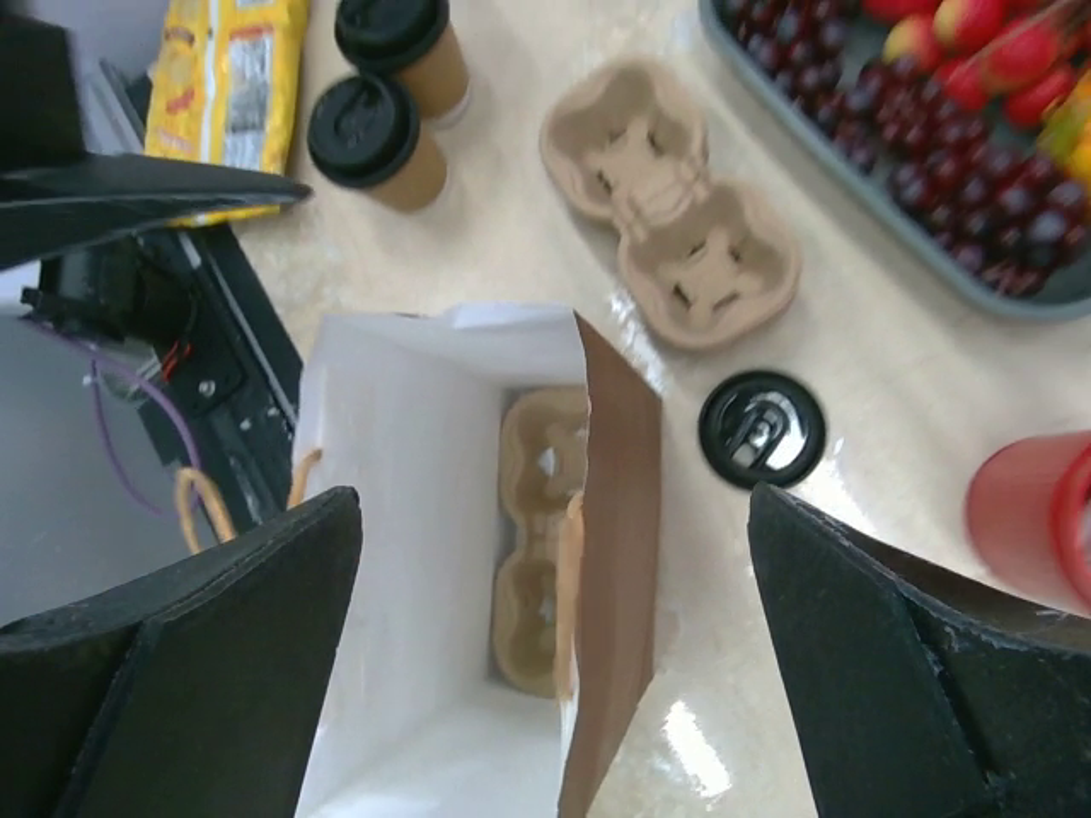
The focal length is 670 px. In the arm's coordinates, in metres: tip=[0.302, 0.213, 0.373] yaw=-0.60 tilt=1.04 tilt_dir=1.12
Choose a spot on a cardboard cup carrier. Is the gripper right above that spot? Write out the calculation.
Cardboard cup carrier: at (706, 256)
Where the gripper would land: (681, 512)
Offset right in the image ≈ 0.026 m
Offset up in the image ≈ 0.179 m
Image right, in the arm's axes = (cos(yaw), sin(yaw)) = (cos(-0.60), sin(-0.60)) = (0.825, -0.565)
Image up, in the arm's axes = (-sin(yaw), cos(yaw)) = (0.565, 0.825)
Move = offset right * image right + offset up * image up = 0.026 * (0.825, -0.565) + 0.179 * (0.565, 0.825) = (0.123, 0.133) m
Target = tip + move = (0.302, 0.213) + (0.123, 0.133) = (0.425, 0.346) m
Distance to move = sqrt(0.123^2 + 0.133^2) = 0.181 m
Lined up (within 0.02 m)? 0.181 >= 0.02, so no
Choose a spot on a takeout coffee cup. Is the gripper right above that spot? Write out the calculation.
Takeout coffee cup: at (369, 145)
Where the gripper would land: (681, 512)
Offset right in the image ≈ -0.202 m
Offset up in the image ≈ 0.257 m
Image right, in the arm's axes = (cos(yaw), sin(yaw)) = (cos(-0.60), sin(-0.60)) = (0.825, -0.565)
Image up, in the arm's axes = (-sin(yaw), cos(yaw)) = (0.565, 0.825)
Move = offset right * image right + offset up * image up = -0.202 * (0.825, -0.565) + 0.257 * (0.565, 0.825) = (-0.021, 0.326) m
Target = tip + move = (0.302, 0.213) + (-0.021, 0.326) = (0.281, 0.539) m
Distance to move = sqrt((-0.021)^2 + 0.326^2) = 0.327 m
Lined up (within 0.02 m)? 0.327 >= 0.02, so no
